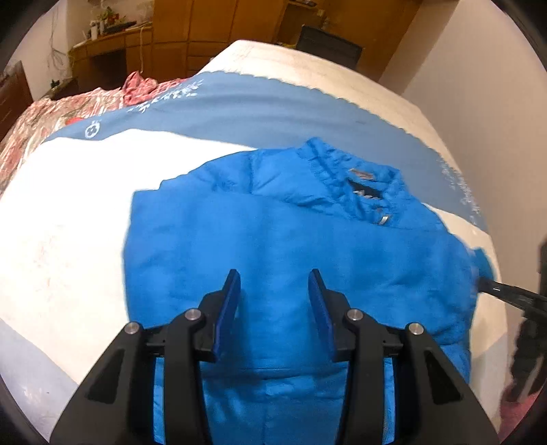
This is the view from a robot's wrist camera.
Need to know the nearer one: pixel [117, 331] or pixel [116, 135].
Answer: pixel [117, 331]
How far is pixel [250, 369] from me, looking through this camera?
Answer: 12.0 cm
In the actual world, pixel [117, 331] is how far from pixel [116, 135]?
Answer: 27.9 cm
Quick one: depth of pixel [331, 112]?
Answer: 40.0 cm
Between pixel [420, 192] and pixel [250, 369], what's the distance?
Answer: 43.0 cm
Which lies at the greater depth: pixel [157, 281] or pixel [195, 109]?
Answer: pixel [195, 109]
How far is pixel [420, 192] from me, looking through this camera?
Answer: 35.7 cm
